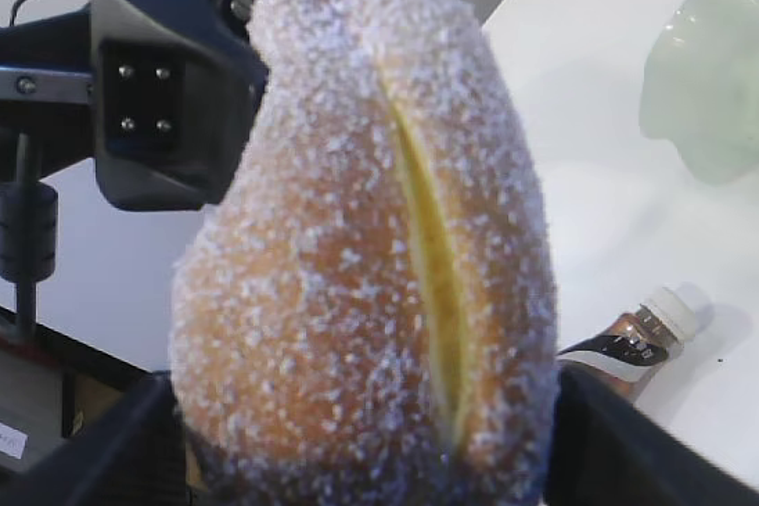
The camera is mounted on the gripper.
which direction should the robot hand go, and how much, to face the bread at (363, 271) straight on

0 millimeters right, 37 millimeters up.

